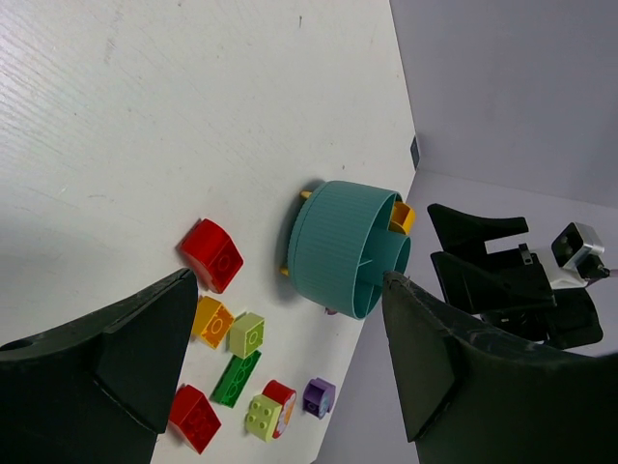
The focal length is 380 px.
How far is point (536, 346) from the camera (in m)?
0.08
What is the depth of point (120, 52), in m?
0.21
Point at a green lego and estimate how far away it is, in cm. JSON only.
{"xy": [235, 377], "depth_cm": 38.9}
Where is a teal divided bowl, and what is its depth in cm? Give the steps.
Position in the image: (342, 248)
Edges: (329, 307), (369, 186)
Apparent size = √((369 - 329)² + (307 - 186)²) = 127 px
True size ≈ 13.5 cm
Distance from the camera = focal length × true size / apparent size = 380 × 13.5 / 127 = 40.4 cm
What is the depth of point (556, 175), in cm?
73.6
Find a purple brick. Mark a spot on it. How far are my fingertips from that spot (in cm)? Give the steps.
Where the fingertips would meet: at (288, 278), depth ≈ 14.9 cm
Purple brick: at (319, 396), depth ≈ 60.3 cm
Forward = object depth - fingertip depth = 60.3 - 14.9 = 45.4 cm
Right of the fingertips ≈ 3.3 cm
Down from the fingertips ≈ 24.0 cm
Distance = √(forward² + right² + down²) = √(45.4² + 3.3² + 24.0²) = 51.5 cm
